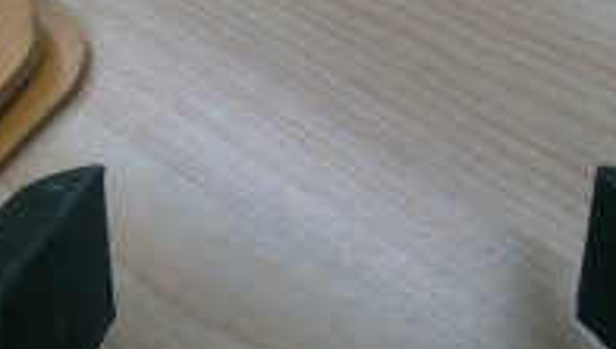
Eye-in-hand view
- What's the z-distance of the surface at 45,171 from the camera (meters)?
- 0.123 meters
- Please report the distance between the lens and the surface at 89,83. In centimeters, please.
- 13.0 centimeters
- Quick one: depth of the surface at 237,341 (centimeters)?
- 11.1 centimeters
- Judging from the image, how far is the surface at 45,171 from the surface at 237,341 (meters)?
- 0.047 meters
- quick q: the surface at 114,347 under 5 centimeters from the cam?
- no
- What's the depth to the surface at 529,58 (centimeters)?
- 12.9 centimeters
